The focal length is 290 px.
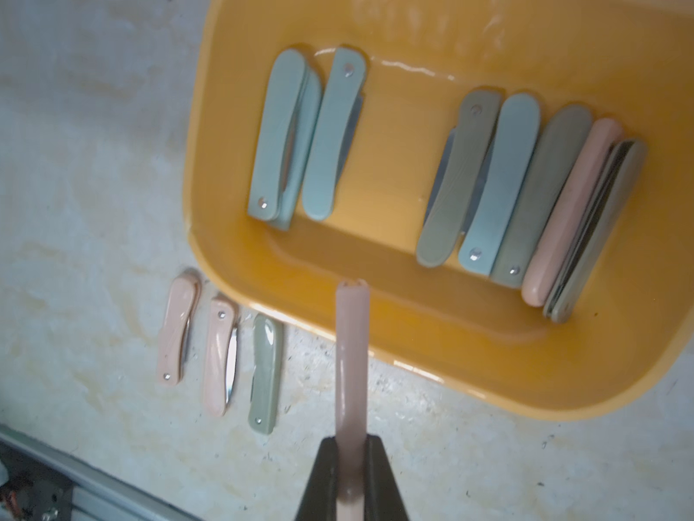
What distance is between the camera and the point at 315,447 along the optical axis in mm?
242

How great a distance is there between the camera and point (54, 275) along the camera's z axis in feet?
0.92

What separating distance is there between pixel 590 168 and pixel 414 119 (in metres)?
0.10

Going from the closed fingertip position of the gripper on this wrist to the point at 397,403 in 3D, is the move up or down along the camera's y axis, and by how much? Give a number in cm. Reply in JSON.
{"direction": "down", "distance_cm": 4.8}

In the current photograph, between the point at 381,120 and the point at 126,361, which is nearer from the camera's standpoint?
the point at 381,120

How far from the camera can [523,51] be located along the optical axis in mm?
143

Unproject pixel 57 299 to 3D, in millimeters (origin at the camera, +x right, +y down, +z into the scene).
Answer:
(-274, 35, 281)

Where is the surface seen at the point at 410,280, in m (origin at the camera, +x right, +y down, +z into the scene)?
(0.044, 0.013, 0.200)

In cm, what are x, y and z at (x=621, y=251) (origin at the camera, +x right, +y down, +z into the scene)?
(15.1, -0.5, 15.7)

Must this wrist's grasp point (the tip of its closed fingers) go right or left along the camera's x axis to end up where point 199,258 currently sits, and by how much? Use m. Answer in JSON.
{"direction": "left", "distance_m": 0.081}

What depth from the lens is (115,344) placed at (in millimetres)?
274

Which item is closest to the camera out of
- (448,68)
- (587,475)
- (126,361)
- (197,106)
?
(197,106)

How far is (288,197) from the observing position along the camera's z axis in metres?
0.20

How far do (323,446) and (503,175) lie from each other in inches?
6.31

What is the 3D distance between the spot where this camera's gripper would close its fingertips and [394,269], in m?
0.12

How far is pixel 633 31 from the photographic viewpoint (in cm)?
11.6

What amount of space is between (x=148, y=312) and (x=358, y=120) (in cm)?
23.4

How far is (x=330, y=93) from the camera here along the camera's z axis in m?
0.18

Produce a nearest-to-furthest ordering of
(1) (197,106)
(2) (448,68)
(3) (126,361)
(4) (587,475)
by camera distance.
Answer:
(1) (197,106) < (2) (448,68) < (4) (587,475) < (3) (126,361)

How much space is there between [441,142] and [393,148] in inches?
1.19

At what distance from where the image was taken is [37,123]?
0.26 meters

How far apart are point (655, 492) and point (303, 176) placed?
0.31 metres

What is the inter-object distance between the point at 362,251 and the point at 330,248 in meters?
0.02

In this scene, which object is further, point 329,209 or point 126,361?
point 126,361

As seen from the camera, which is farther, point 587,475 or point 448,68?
point 587,475

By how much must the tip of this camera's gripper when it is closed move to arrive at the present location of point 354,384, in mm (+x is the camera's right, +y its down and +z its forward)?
(-1, -20, -8)

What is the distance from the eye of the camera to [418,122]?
0.18 m
